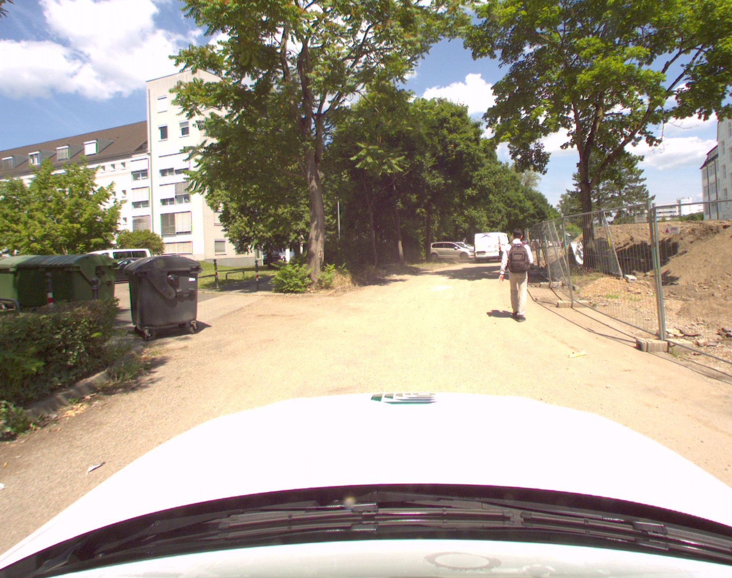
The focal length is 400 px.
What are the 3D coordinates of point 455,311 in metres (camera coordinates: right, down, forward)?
(2.05, 0.48, 9.02)

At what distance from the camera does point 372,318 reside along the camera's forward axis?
854cm

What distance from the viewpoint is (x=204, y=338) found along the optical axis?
725 cm

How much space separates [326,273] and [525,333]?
7564 millimetres

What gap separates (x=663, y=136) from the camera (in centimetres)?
1233

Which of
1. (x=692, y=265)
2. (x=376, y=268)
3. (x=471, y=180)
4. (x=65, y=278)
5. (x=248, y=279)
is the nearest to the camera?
(x=65, y=278)

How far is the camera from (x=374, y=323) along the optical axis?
7.94 metres

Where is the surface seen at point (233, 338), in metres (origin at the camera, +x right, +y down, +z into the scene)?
(-2.25, 0.81, 7.20)

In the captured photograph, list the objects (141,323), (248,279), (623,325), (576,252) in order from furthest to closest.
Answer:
1. (248,279)
2. (576,252)
3. (141,323)
4. (623,325)

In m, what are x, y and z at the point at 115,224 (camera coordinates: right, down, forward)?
(-18.62, -4.92, 31.05)

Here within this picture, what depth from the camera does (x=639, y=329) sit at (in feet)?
20.8

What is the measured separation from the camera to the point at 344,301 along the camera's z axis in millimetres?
11094

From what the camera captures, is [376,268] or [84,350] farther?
[376,268]

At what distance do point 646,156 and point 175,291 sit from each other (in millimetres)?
16831

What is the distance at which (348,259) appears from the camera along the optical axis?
56.2 feet

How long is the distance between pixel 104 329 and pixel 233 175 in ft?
27.9

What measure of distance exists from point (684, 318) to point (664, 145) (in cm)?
870

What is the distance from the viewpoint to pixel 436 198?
84.2 ft

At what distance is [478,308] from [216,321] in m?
5.78

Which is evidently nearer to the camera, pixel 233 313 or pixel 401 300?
pixel 233 313

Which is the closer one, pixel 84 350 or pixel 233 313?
pixel 84 350

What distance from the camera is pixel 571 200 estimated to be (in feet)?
221

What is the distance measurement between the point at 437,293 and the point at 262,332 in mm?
5938
